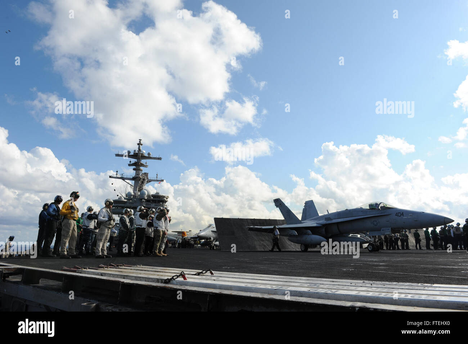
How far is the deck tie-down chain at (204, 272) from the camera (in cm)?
380.0
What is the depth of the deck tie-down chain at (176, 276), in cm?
319.7
